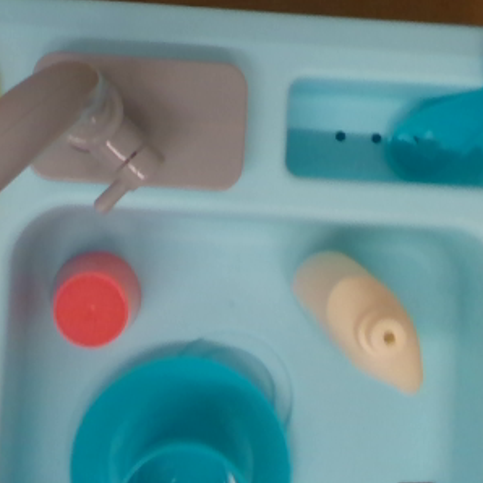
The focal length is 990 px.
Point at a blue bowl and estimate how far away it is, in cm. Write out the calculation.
Position in the image: (187, 422)
Edge pixels: (73, 453), (287, 453)
Size in pixels = 287 − 73 = 214 px
True size ≈ 9.5 cm
Depth = focal length × true size / size in pixels = 990 × 9.5 / 214 = 43.9 cm
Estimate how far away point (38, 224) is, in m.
0.409
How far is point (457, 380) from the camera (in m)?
0.442
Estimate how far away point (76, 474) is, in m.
0.444
